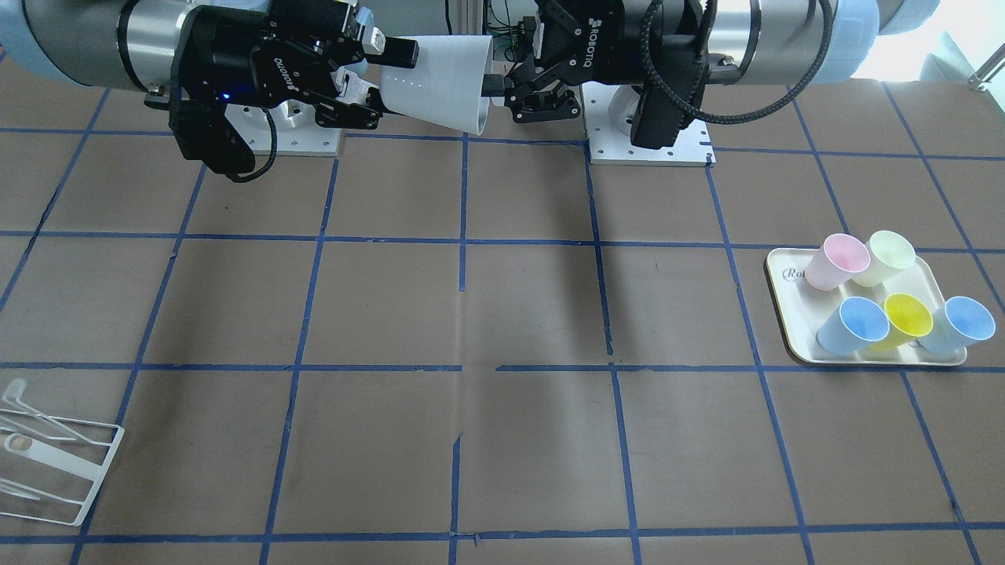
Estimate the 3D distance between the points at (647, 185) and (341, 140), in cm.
60.2
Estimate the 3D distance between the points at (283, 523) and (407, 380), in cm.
25.0
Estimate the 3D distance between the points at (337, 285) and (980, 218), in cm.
120.3
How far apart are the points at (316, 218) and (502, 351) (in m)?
0.418
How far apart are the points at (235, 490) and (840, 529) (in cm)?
83.9
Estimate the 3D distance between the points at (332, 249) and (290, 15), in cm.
59.0
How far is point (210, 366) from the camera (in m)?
0.835
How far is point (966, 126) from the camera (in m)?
1.174
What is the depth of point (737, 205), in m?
1.038
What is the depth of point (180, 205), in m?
0.981
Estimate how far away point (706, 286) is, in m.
0.946
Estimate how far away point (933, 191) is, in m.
1.085
